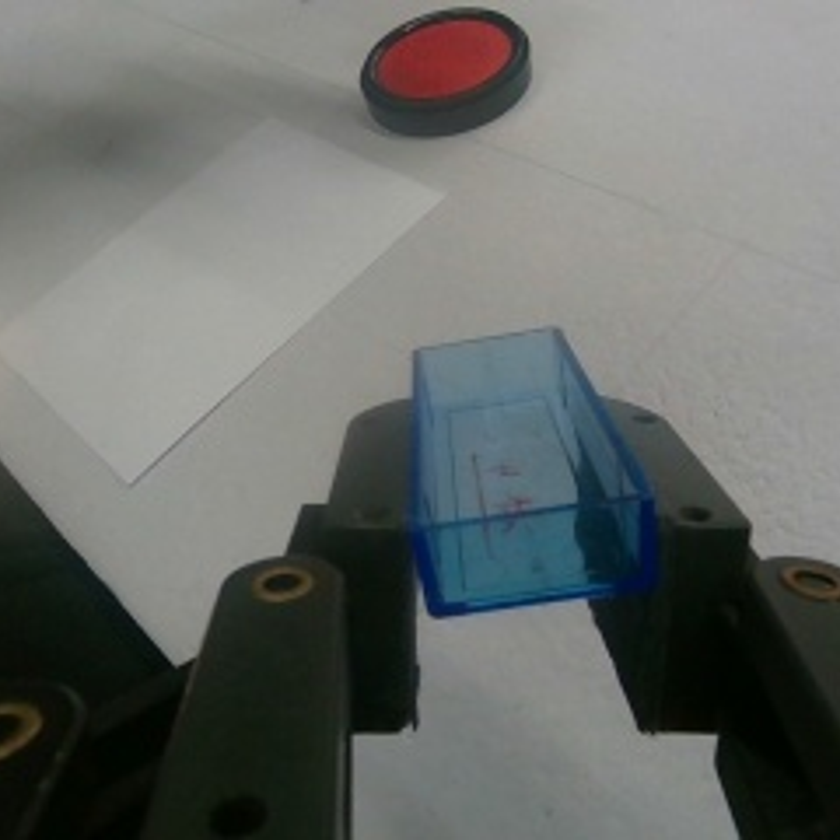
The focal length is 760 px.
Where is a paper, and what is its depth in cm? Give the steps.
Location: (141, 341)
Opposite edges: (60, 413), (344, 153)
Size in pixels = √((344 − 60)² + (413 − 153)²) = 385 px
Actual size ≈ 14.4 cm
Depth = focal length × actual size / size in pixels = 760 × 14.4 / 385 = 28.4 cm
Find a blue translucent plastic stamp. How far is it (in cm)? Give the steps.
Location: (530, 498)
Opposite edges: (415, 482), (631, 455)
Size in pixels = √((631 − 415)² + (482 − 455)²) = 218 px
Actual size ≈ 2.4 cm
Depth = focal length × actual size / size in pixels = 760 × 2.4 / 218 = 8.4 cm
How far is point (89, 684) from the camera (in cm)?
19.3
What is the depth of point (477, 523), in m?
0.078
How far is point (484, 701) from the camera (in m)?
0.175
